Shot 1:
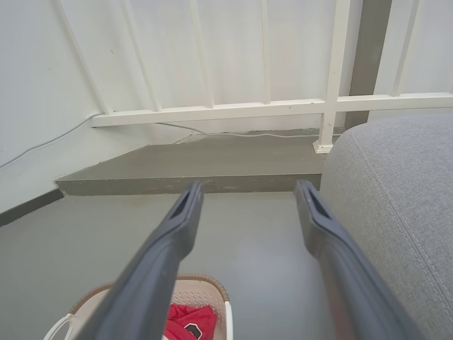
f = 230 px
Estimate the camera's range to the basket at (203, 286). 41.9 cm
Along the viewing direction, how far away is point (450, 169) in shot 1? 26.0 cm
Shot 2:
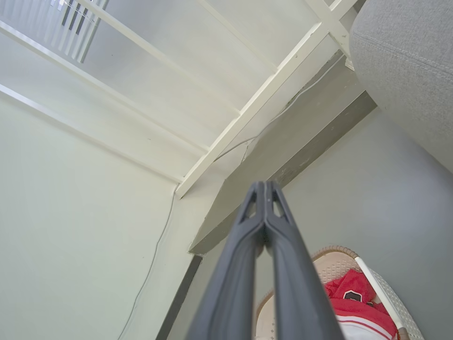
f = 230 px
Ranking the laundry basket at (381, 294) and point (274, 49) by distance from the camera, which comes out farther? point (274, 49)
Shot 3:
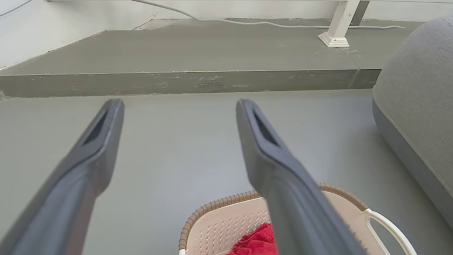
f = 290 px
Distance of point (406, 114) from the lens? 61.6 cm
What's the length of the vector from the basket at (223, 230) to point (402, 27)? 105.0 cm
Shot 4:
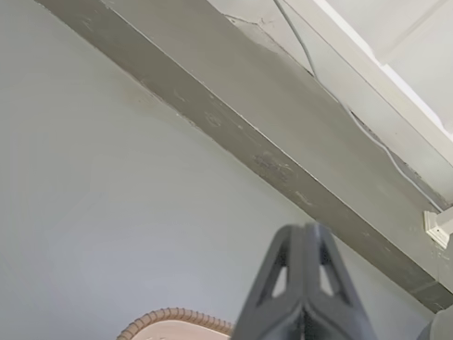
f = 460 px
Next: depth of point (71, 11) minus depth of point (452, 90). -27.2 cm
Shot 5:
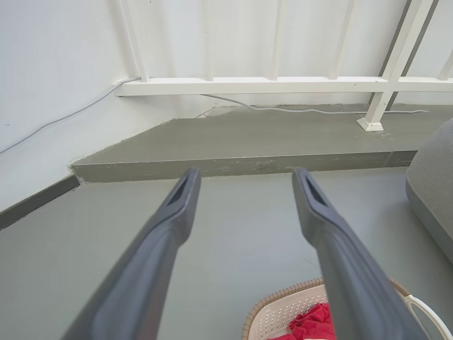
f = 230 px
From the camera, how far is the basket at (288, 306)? 38.2 cm
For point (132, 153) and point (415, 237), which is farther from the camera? point (132, 153)
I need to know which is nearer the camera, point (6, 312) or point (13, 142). point (6, 312)
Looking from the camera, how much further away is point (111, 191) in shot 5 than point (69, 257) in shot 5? 15.0 cm
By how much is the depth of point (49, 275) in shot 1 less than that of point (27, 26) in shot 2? 12.6 cm
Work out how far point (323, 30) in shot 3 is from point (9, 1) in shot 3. 94.7 cm
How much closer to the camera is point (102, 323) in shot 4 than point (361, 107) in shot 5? 42.1 cm
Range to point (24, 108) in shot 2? 80.8 cm
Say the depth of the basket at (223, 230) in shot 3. 45.9 cm
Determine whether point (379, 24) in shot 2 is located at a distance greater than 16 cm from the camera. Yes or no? yes
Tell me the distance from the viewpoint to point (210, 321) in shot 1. 43.0 cm
